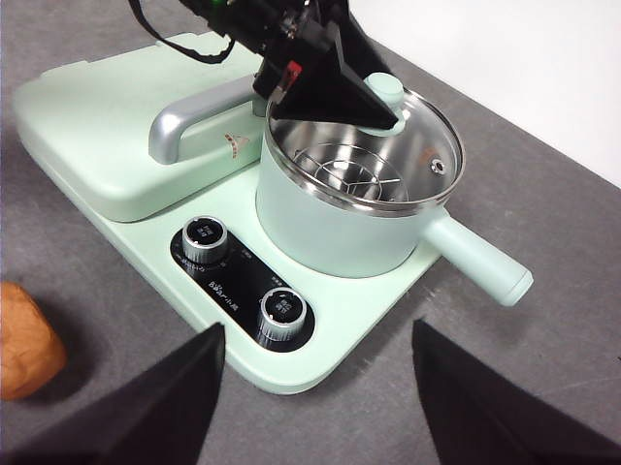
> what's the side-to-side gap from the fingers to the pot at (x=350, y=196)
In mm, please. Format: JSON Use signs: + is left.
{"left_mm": -21}
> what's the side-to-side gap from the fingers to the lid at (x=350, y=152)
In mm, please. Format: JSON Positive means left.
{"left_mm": -28}
